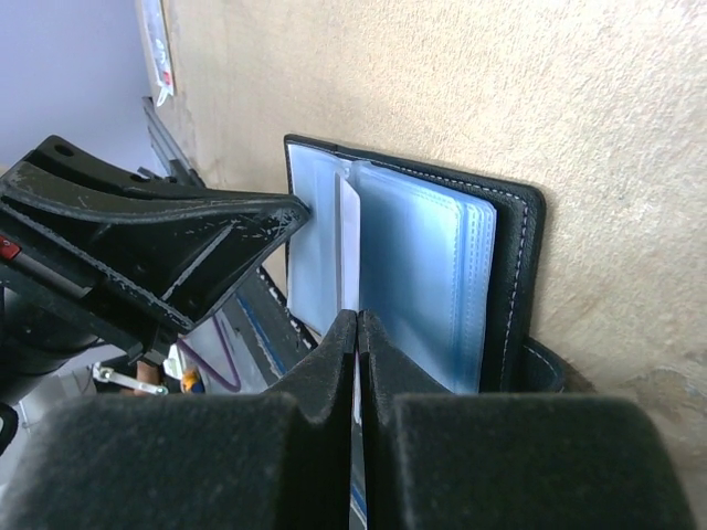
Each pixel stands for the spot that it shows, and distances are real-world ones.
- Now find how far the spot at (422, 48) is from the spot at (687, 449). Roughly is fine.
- ~12 centimetres.
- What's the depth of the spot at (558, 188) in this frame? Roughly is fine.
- ~10 centimetres.
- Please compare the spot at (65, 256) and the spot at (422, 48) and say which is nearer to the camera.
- The spot at (422, 48).
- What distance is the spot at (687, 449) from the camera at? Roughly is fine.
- ~9 centimetres.
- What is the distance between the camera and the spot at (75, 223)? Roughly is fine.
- ~18 centimetres.
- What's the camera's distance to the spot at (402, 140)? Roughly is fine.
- ~15 centimetres.
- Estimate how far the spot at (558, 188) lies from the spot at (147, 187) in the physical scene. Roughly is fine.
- ~18 centimetres.
